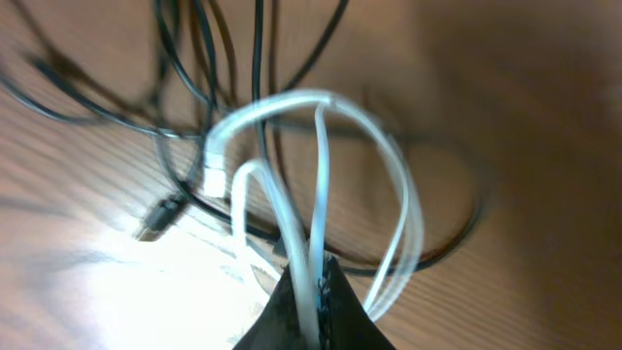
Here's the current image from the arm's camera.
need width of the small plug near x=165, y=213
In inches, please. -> About 0.6 in
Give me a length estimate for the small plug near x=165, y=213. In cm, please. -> About 3.8 cm
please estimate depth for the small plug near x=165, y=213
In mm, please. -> About 191 mm
